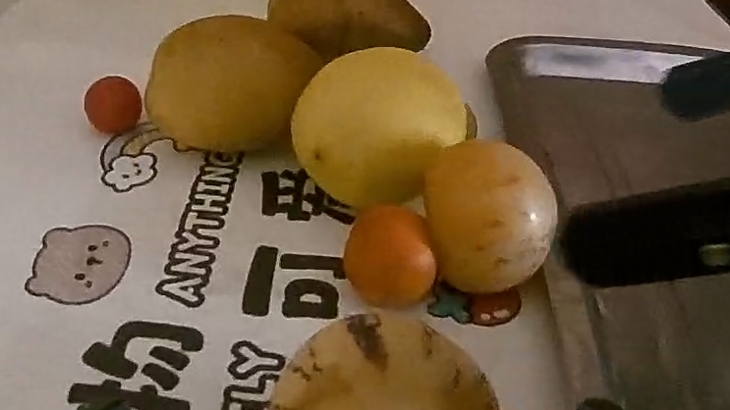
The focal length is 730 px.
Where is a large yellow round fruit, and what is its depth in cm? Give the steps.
Location: (370, 122)
Opposite edges: (323, 187), (427, 60)
Apparent size = √((427 − 323)² + (187 − 60)²) = 164 px
Physical size ≈ 5.6 cm
Distance = focal length × physical size ÷ apparent size = 730 × 5.6 ÷ 164 = 24.9 cm
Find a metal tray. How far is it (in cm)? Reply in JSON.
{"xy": [714, 361], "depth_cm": 21.1}
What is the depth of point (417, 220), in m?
0.214
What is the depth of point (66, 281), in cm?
21.6
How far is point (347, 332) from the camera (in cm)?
15.1
